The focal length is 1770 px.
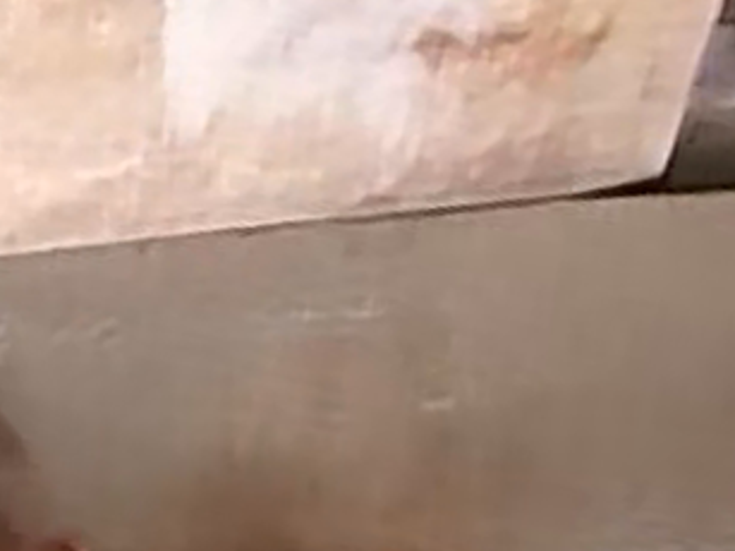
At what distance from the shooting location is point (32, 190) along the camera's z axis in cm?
62.3

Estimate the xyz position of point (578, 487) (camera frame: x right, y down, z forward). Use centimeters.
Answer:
(7.9, 8.0, 68.0)

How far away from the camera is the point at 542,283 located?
701mm

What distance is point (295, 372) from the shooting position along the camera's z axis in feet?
2.26

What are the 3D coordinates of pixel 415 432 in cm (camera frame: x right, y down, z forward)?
(1.8, 6.0, 68.4)

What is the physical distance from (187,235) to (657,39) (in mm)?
190

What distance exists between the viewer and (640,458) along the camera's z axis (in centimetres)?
68.4

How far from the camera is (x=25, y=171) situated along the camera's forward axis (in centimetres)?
61.6

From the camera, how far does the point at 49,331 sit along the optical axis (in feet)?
2.25

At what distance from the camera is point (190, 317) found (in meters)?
0.69

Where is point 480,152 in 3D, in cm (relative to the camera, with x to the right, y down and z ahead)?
(4.2, -4.7, 67.5)

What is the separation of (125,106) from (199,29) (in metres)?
0.04

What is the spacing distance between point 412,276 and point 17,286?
0.508 feet

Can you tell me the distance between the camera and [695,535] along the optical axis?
0.68m

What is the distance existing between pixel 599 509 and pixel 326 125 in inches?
7.03

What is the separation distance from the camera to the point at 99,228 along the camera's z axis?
0.64 metres

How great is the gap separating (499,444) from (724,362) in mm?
93

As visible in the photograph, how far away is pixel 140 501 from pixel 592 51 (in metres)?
0.24
